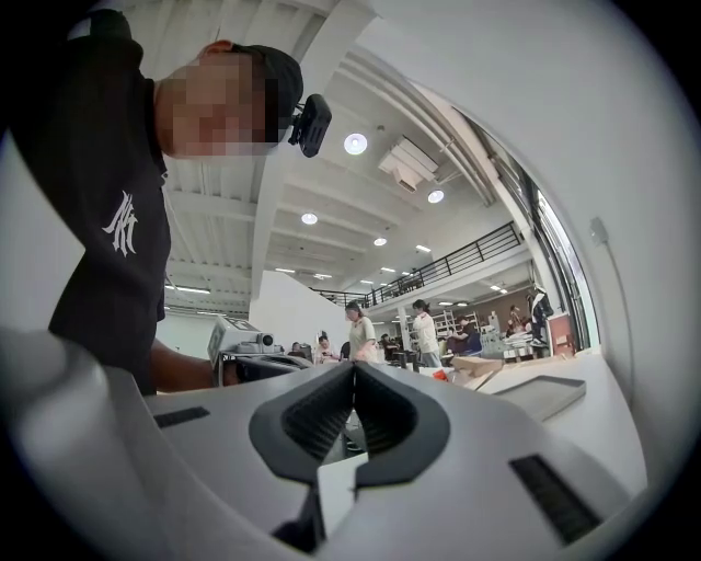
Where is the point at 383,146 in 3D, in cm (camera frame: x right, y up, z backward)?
(75.3, 327.1, -336.7)

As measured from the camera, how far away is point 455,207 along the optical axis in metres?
4.959

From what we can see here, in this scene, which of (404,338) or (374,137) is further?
(404,338)

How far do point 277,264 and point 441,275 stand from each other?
6.721m

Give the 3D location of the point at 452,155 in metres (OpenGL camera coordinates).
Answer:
(2.310, 2.899, -2.951)

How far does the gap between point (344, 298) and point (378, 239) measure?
3.087m

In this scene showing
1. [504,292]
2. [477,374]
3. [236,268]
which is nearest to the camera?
[477,374]

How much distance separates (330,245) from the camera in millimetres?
6536

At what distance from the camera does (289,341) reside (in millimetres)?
4227

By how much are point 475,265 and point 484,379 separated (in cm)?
467.9

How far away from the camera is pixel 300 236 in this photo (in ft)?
18.894

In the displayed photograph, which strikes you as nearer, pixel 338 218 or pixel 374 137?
pixel 374 137

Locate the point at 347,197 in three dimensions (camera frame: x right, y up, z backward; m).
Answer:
(-0.159, 2.508, -4.731)

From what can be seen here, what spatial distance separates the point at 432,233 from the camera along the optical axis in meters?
5.636

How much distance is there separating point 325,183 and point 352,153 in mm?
1237

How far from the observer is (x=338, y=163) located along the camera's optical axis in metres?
3.704

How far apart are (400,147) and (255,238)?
149.86 inches

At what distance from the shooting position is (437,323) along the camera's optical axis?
5.519 m

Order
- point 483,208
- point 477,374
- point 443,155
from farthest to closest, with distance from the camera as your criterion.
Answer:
1. point 483,208
2. point 443,155
3. point 477,374

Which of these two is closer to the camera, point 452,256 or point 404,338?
point 452,256

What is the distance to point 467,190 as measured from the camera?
14.993 feet

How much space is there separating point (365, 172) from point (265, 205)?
3.531m

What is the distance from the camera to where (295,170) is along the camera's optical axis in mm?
3671
